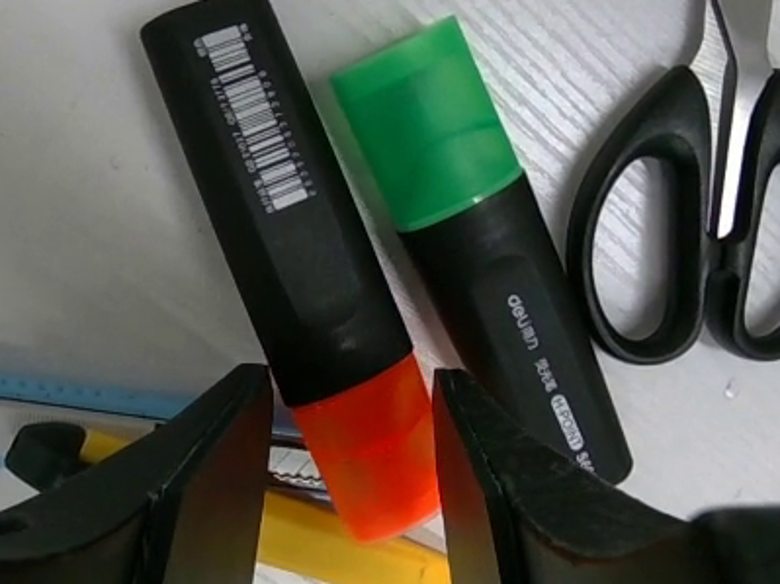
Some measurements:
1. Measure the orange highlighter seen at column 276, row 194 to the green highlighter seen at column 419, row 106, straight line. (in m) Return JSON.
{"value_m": 0.030}
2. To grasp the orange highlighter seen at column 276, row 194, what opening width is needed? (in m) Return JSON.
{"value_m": 0.026}
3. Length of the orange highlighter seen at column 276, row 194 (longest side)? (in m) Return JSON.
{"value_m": 0.104}
